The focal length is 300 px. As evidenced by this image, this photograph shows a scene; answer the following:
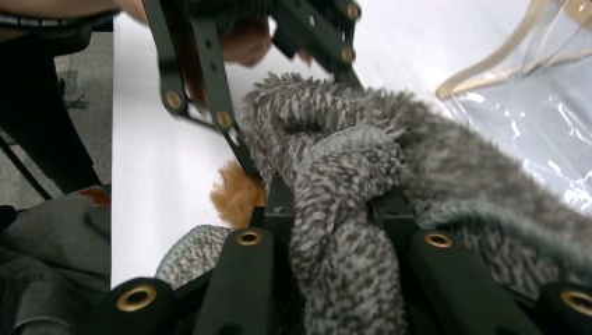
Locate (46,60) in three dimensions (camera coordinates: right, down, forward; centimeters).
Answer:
(-24.5, -10.5, 29.7)

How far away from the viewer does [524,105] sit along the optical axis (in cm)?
27.8

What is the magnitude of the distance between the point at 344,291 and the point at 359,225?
0.01 m

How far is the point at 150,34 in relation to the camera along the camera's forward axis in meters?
0.33

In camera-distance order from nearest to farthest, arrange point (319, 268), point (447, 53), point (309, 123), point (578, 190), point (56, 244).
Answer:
point (319, 268), point (309, 123), point (578, 190), point (56, 244), point (447, 53)

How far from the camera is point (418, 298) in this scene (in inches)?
2.54

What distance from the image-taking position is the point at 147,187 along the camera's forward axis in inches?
9.15

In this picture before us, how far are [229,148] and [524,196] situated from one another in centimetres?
20.5

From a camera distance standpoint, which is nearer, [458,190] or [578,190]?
[458,190]

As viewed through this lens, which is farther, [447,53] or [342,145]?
[447,53]

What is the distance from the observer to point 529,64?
30.6 centimetres

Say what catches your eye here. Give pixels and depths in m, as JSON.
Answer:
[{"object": "grey cloth", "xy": [349, 173], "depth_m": 0.077}]

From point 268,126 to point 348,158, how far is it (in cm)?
3.3

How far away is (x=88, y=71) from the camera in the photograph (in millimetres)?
1270

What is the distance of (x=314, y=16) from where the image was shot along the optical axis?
5.77 inches

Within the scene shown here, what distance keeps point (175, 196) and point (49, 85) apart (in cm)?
25.1

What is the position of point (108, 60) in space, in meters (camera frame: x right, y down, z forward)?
(-0.815, -0.464, 1.309)

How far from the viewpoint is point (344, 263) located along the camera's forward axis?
0.06m
